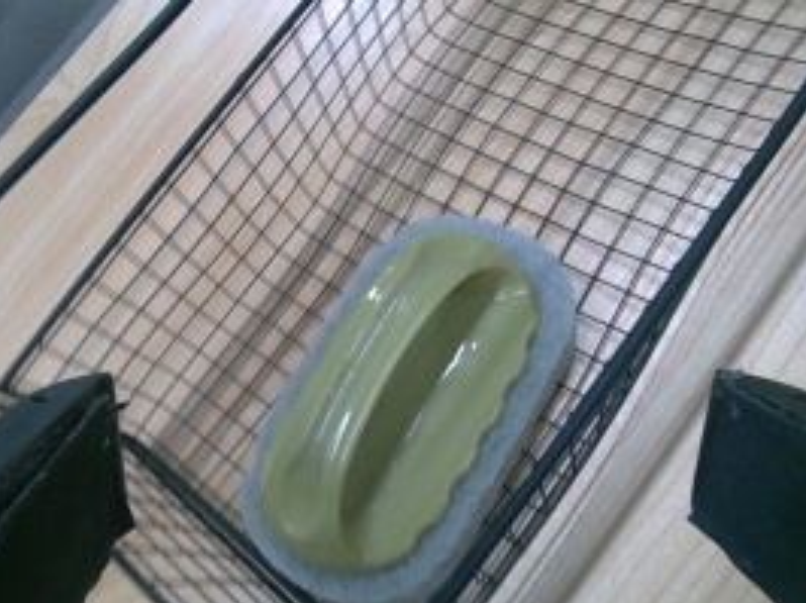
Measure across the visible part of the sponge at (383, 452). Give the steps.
Real span: about 13.4 cm
Opposite edges: (308, 590), (506, 229)
Span in the image = sqrt((506 - 308)^2 + (590 - 229)^2) = 412 px
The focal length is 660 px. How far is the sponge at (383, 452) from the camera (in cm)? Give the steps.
Distance from the camera = focal length * real span / span in the image = 660 * 13.4 / 412 = 21.5 cm
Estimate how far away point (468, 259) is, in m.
0.206
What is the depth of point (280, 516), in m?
0.192
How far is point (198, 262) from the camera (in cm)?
29.1
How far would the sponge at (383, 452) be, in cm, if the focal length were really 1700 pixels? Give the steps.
Distance from the camera = focal length * real span / span in the image = 1700 * 13.4 / 412 = 55.3 cm
